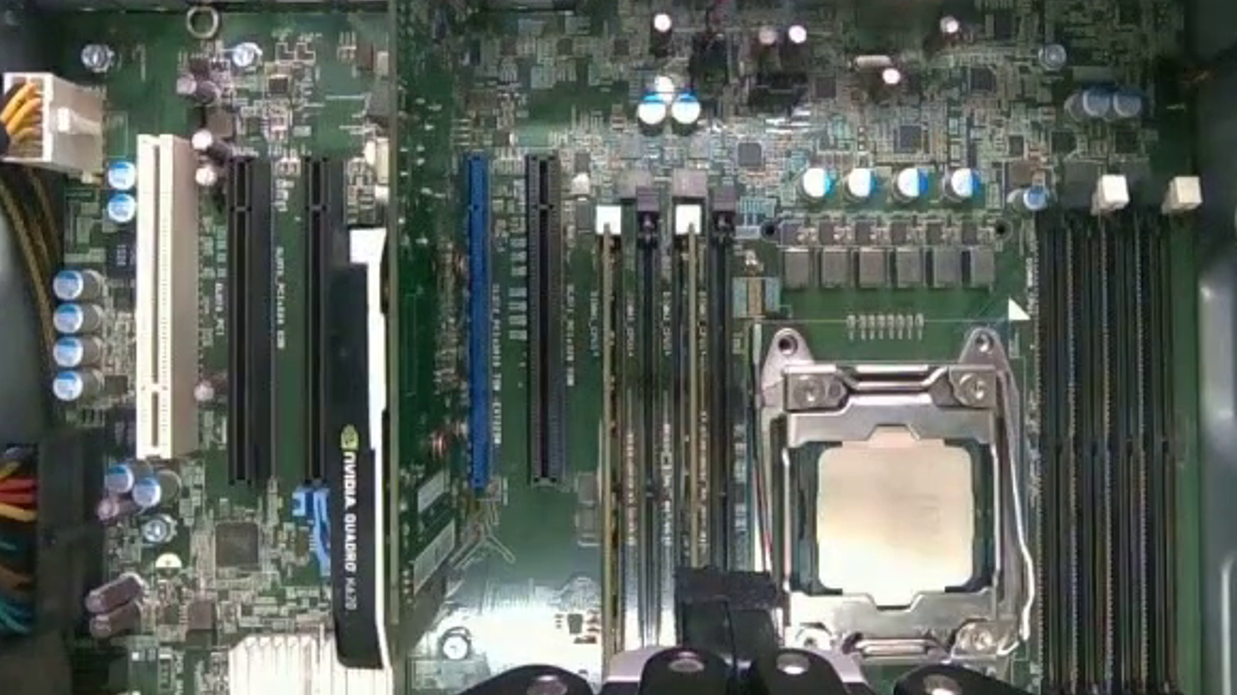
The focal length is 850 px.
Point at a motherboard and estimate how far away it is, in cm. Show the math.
Position in the image: (796, 286)
Edge pixels: (102, 348), (1192, 328)
Apparent size = √((1192 − 102)² + (348 − 328)²) = 1090 px
Actual size ≈ 30.7 cm
Depth = focal length × actual size ÷ apparent size = 850 × 30.7 ÷ 1090 = 23.9 cm
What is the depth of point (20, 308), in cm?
22.4
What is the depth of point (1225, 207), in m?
0.23
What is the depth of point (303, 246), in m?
0.23
